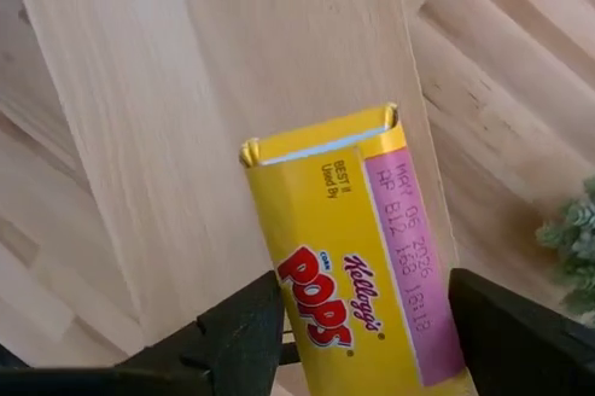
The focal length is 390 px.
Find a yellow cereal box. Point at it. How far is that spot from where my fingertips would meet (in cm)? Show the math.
Where the fingertips would meet: pixel (372, 285), depth ≈ 10.9 cm
Yellow cereal box: pixel (331, 174), depth ≈ 8.2 cm
Ahead = object depth - fingertip depth = 8.2 - 10.9 = -2.7 cm
Right of the fingertips ≈ -1.1 cm
Down from the fingertips ≈ -2.8 cm
Total distance = sqrt(ahead^2 + right^2 + down^2) = sqrt((-2.7)^2 + (-1.1)^2 + (-2.8)^2) = 4.0 cm
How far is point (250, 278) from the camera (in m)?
0.229
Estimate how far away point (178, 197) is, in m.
0.225
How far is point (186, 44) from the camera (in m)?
0.208
